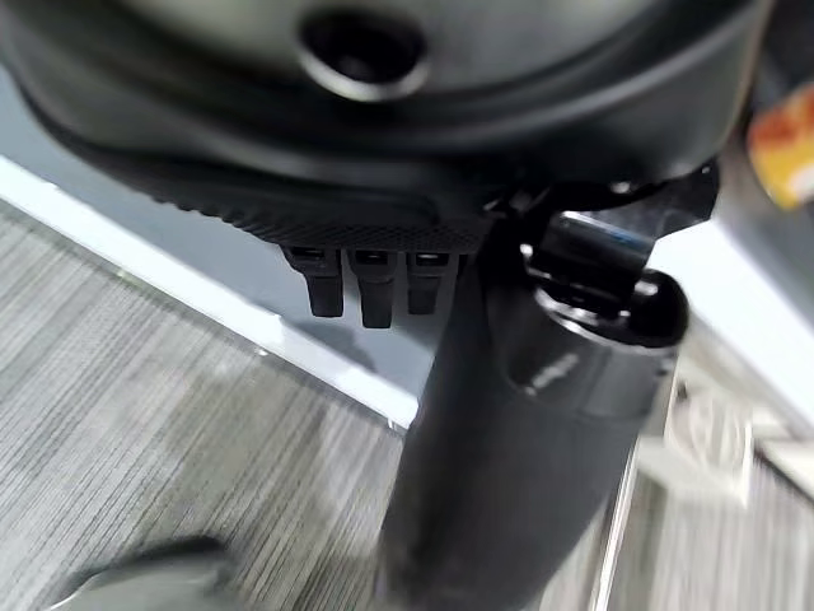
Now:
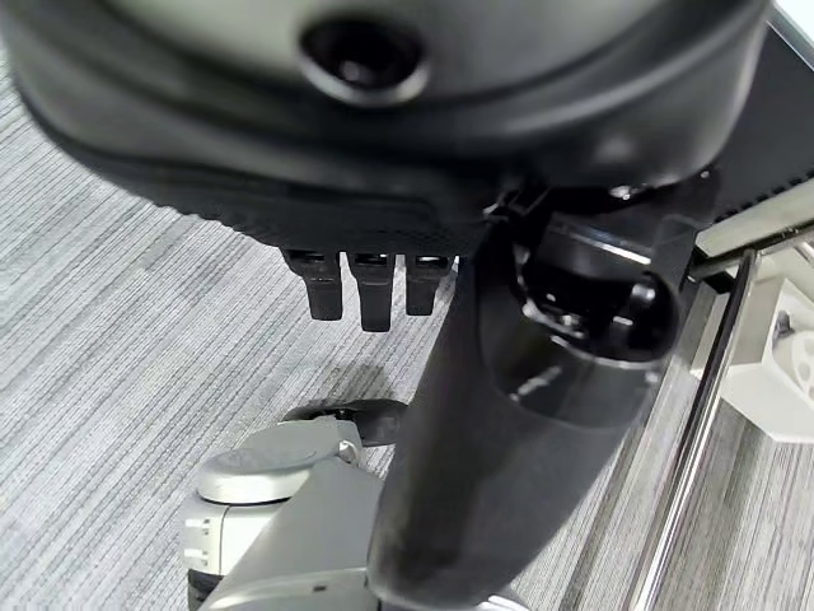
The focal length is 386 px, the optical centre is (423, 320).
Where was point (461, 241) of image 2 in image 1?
on the gripper
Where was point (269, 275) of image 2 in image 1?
[127, 414]
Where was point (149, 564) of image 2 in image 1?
out of view
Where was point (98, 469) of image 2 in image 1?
out of view
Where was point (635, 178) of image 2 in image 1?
on the gripper
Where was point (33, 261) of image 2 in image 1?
out of view
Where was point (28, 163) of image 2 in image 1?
out of view
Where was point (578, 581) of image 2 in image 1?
out of view
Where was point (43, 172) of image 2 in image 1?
out of view
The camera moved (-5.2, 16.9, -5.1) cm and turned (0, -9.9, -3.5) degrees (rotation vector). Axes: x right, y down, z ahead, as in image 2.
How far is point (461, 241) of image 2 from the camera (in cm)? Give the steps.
Same point in image 1: it moves with the camera, so can't triangulate
Depth ≈ 7.7 cm
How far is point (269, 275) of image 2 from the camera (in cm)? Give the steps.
Same point in image 1: (127, 414)
Lens distortion: small
Corrected for the turn = (127, 414) rotated by (0, 9.9, 3.5) degrees = (217, 390)
Parallax in y = 390 − 275 = 115 px
Pixels from centre = 390 − 320 = 70 px
Depth = (focal length × move down − pixels from centre × move ahead) / parallax = (386 × 16.9 − 70 × (-5.1)) / 115 = (6523.4 − (-357)) / 115 = 6880.4 / 115 = 59.8 cm
